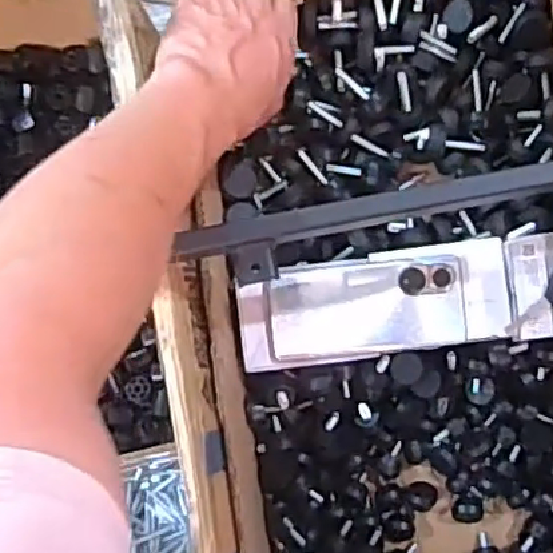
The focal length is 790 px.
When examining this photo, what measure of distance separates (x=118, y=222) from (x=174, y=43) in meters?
0.210

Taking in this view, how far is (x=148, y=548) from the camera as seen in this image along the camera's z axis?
0.692 metres

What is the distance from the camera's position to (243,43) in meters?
0.578

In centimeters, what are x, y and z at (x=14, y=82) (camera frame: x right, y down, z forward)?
(-21.5, -15.9, 71.7)

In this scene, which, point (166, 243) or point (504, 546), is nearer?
point (166, 243)

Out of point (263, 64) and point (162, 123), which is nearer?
point (162, 123)

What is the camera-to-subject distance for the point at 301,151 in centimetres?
72.8

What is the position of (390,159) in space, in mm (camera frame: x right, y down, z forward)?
(103, -103, 715)

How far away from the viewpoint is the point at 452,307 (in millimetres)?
640

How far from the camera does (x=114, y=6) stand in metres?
0.600

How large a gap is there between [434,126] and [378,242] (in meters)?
0.112

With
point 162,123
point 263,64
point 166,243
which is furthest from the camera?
point 263,64

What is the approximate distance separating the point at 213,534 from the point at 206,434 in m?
0.072

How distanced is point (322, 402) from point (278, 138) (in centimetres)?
23.8

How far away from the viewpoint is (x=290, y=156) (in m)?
0.728

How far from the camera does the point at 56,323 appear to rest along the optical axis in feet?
1.130

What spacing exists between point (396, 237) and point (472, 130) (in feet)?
0.386

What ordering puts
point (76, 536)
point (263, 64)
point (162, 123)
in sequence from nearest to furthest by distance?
point (76, 536) → point (162, 123) → point (263, 64)

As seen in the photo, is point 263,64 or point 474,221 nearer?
point 263,64

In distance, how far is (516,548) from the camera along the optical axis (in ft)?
2.190

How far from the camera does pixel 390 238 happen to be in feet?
2.299

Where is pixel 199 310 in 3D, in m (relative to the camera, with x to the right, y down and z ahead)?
(-0.056, 0.026, 0.602)

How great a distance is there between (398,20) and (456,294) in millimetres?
252
